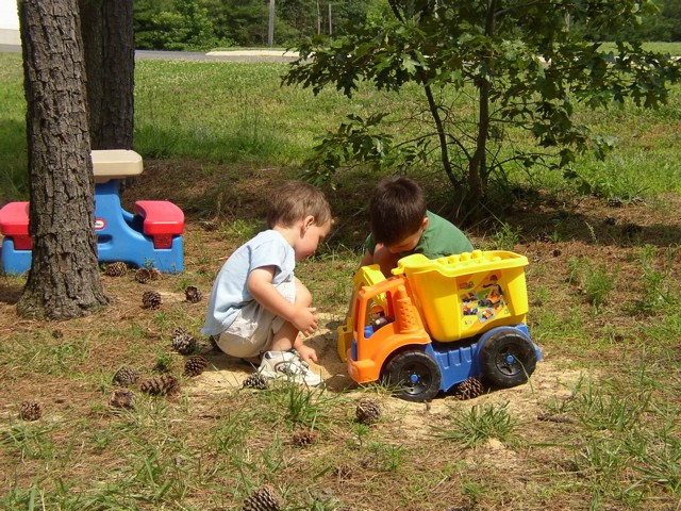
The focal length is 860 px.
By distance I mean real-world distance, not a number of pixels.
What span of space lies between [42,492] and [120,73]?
4993mm

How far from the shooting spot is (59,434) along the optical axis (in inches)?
121

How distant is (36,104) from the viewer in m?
4.16

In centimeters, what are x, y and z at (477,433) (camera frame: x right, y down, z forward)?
(48, 63, 305)

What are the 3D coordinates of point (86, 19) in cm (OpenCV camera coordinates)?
(-200, -186, 680)

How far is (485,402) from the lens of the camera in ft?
11.3

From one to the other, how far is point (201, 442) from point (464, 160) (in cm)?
429

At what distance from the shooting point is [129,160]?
207 inches

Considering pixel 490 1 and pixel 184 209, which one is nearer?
pixel 490 1

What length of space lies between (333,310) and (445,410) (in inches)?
57.3

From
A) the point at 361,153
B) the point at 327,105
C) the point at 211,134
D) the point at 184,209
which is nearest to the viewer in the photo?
the point at 361,153

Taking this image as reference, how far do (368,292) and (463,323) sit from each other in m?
0.42

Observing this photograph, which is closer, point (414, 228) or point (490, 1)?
point (414, 228)

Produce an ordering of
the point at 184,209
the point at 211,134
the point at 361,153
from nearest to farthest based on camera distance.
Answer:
1. the point at 361,153
2. the point at 184,209
3. the point at 211,134

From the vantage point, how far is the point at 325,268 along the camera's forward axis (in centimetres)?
545

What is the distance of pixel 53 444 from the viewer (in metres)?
2.98

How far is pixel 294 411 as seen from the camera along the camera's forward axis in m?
3.16

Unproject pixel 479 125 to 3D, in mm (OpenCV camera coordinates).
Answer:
(950, -892, 5898)

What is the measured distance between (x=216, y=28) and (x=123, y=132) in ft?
106

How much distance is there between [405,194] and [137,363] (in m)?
1.40

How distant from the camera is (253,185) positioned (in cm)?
730

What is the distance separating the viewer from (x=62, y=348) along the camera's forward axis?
3867 mm
